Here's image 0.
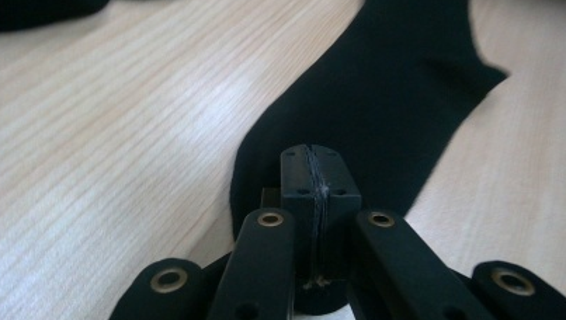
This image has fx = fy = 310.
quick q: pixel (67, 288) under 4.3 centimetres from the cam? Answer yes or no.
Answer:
No
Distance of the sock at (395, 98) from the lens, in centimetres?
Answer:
15.8 centimetres
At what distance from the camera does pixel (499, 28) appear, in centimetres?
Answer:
21.1 centimetres
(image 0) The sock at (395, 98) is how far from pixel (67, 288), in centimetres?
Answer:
15.8 centimetres
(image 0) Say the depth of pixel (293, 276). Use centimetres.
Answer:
6.1 centimetres
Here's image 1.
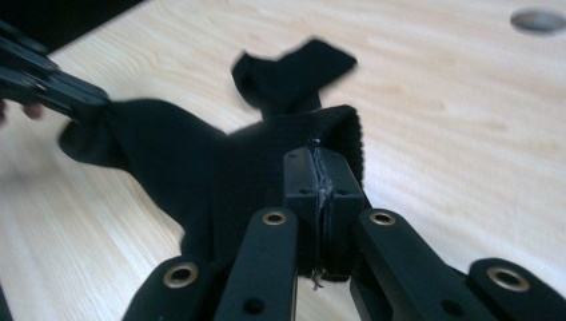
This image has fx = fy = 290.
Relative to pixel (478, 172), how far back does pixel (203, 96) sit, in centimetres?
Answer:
11.1 centimetres
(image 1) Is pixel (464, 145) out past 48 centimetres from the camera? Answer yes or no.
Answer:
No
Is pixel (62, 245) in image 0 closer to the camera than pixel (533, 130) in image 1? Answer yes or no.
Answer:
Yes
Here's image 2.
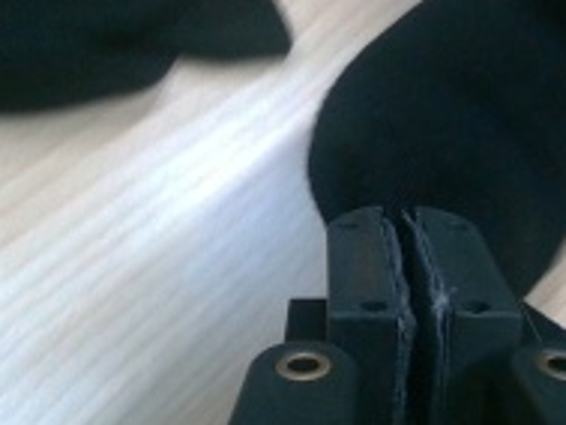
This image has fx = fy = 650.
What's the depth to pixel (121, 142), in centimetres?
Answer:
20.0 centimetres
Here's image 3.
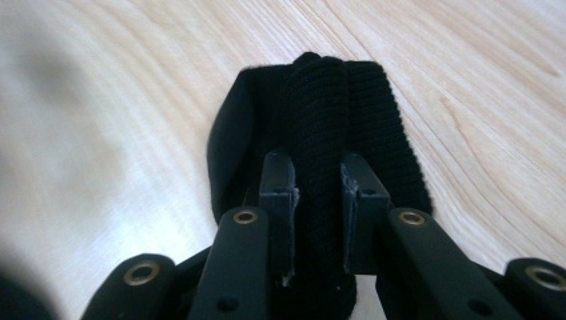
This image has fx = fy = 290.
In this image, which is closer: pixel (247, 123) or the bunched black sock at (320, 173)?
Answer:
The bunched black sock at (320, 173)
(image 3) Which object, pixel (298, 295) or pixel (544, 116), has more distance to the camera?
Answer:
Pixel (544, 116)
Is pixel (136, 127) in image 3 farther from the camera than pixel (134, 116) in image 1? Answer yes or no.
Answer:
No
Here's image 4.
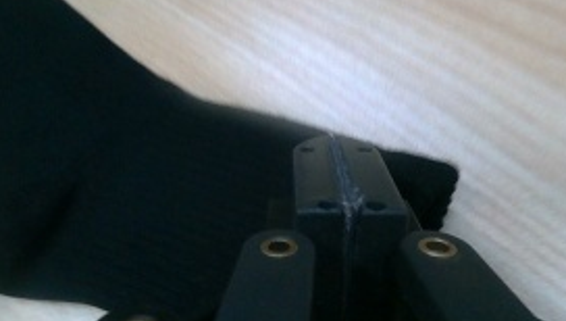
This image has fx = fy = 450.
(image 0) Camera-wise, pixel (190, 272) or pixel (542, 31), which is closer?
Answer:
Pixel (190, 272)
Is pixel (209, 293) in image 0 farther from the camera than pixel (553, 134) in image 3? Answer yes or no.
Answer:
No
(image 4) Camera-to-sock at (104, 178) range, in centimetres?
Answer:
14.6 centimetres
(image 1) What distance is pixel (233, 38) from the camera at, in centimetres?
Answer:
39.2 centimetres
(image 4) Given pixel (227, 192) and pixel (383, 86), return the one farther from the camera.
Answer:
Pixel (383, 86)
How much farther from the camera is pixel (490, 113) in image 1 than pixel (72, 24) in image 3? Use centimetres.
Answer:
8.1 centimetres
